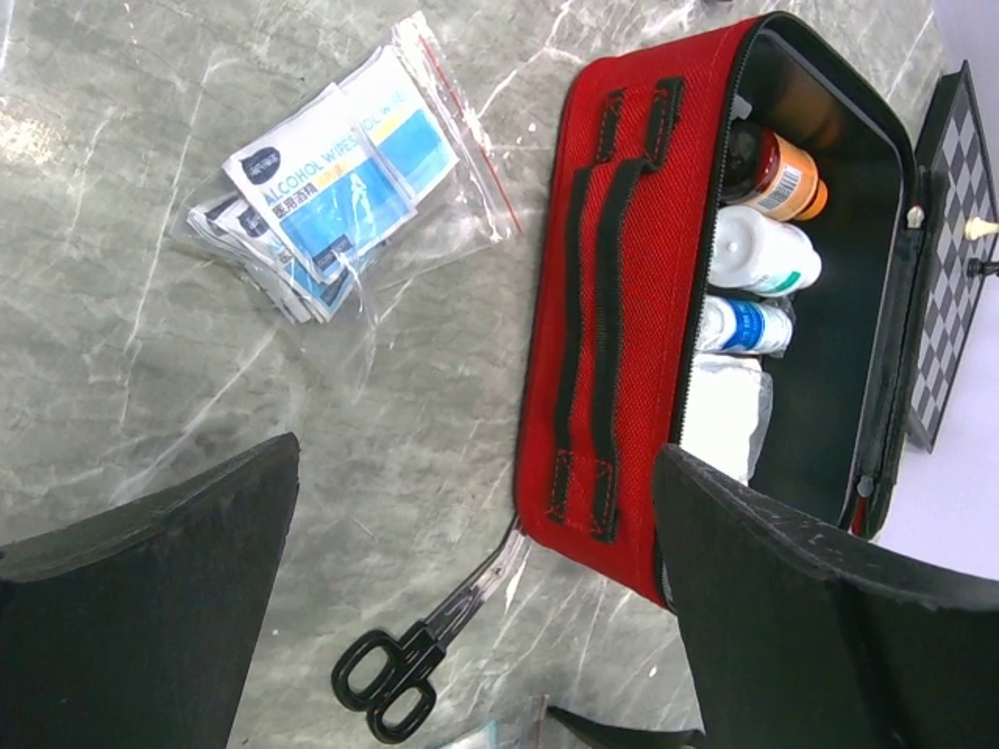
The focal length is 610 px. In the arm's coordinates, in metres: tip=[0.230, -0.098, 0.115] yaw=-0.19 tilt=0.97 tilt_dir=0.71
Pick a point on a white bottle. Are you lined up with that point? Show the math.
White bottle: pixel (765, 256)
Going straight down, the gripper lands at: (292, 387)
Gap right in the picture ≈ 0.246 m
Gap up in the picture ≈ 0.053 m
Picture right, in the arm's axes = (cos(yaw), sin(yaw)) = (cos(-0.19), sin(-0.19)) = (0.982, -0.189)
Picture up, in the arm's axes = (-sin(yaw), cos(yaw)) = (0.189, 0.982)
Move = gap right · picture right + gap up · picture up = 0.246 · (0.982, -0.189) + 0.053 · (0.189, 0.982) = (0.252, 0.006) m
Goal = tip + move = (0.230, -0.098) + (0.252, 0.006) = (0.482, -0.092) m
Distance to move = √(0.252² + 0.006²) = 0.252 m
Lined up (within 0.02 m)? 0.252 ≥ 0.02, so no
